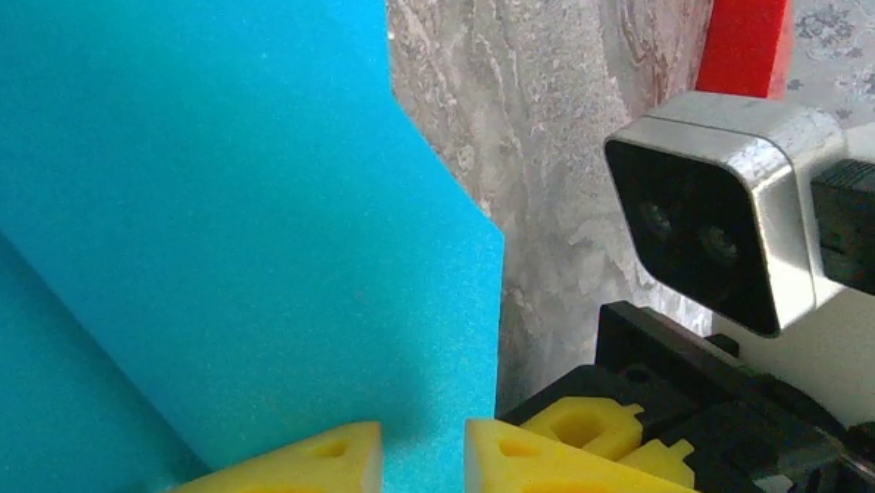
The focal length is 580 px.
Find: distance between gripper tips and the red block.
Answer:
About 27.6 cm.
